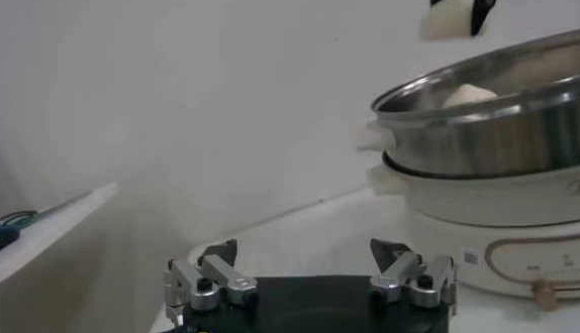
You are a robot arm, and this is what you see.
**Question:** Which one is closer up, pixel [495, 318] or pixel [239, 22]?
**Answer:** Pixel [495, 318].

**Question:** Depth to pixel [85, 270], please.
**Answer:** Around 772 mm.

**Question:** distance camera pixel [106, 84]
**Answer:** Around 670 mm.

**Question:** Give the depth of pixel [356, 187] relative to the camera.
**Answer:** Around 751 mm.

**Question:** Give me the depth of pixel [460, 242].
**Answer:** Around 354 mm.

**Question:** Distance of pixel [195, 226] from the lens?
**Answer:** Around 759 mm.

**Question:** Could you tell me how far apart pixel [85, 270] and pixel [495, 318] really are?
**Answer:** Around 824 mm.

